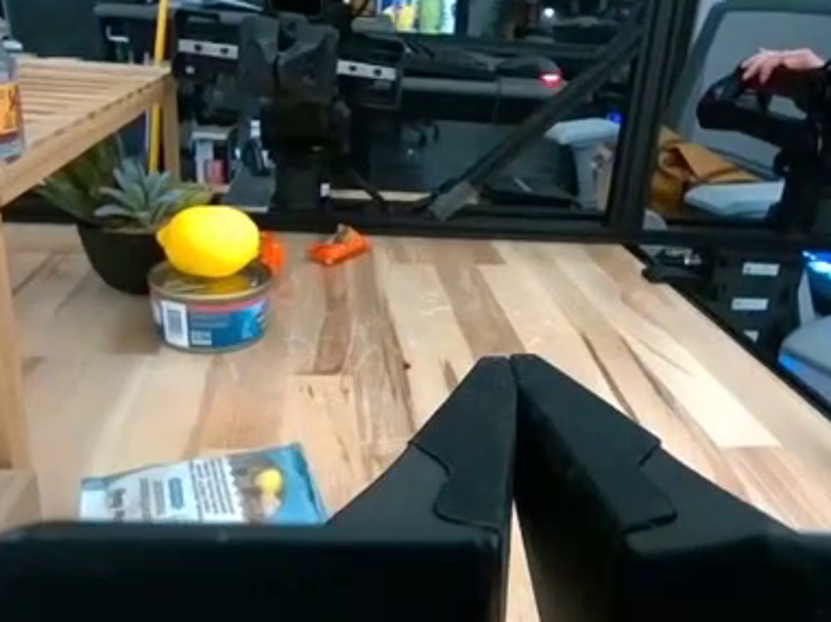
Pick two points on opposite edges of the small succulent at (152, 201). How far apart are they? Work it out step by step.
Real size ≈ 4.6 cm
Edges: (142, 227), (164, 172)
Size in pixels = √((164 - 142)² + (227 - 172)²) = 59 px
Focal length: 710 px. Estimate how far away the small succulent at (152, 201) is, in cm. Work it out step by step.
Distance = focal length × real size / size in pixels = 710 × 4.6 / 59 = 55.4 cm
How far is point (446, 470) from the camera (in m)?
0.068
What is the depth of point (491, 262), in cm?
71.0
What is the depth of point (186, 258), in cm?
49.2
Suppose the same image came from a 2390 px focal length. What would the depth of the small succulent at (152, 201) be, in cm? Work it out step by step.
Distance = focal length × real size / size in pixels = 2390 × 4.6 / 59 = 186.3 cm
